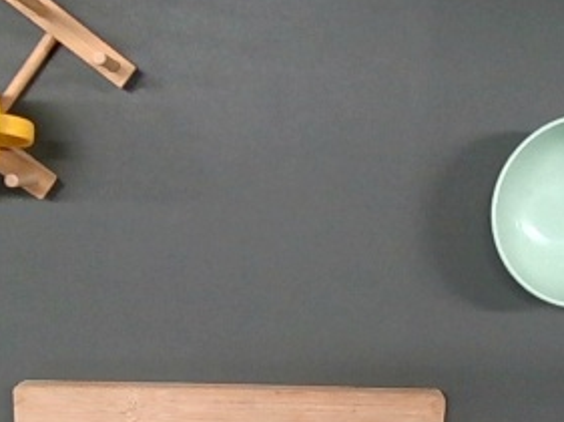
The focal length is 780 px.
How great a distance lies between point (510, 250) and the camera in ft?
1.825

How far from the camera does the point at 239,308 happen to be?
0.597m

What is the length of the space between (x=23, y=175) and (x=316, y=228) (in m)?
0.214

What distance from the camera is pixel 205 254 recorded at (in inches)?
23.44

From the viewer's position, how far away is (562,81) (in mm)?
579

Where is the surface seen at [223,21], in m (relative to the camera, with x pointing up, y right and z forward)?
(0.137, -0.042, 0.586)

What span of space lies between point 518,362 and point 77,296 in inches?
13.61

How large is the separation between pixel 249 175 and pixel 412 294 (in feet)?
0.501

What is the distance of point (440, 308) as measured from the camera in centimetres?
59.1

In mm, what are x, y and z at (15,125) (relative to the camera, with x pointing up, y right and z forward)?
(54, -173, 523)

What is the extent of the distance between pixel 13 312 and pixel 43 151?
0.125 m

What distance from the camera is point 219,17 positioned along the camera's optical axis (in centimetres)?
58.6

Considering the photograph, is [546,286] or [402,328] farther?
[402,328]

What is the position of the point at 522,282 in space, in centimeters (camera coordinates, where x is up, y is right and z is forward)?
(-5.0, 17.1, 54.2)

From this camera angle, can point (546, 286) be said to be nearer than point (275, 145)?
Yes

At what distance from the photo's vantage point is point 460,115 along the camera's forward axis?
1.913ft

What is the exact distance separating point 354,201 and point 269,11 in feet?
0.497

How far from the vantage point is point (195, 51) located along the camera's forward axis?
58.7 centimetres

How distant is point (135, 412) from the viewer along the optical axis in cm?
59.0

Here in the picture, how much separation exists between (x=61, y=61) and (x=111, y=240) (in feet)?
0.443
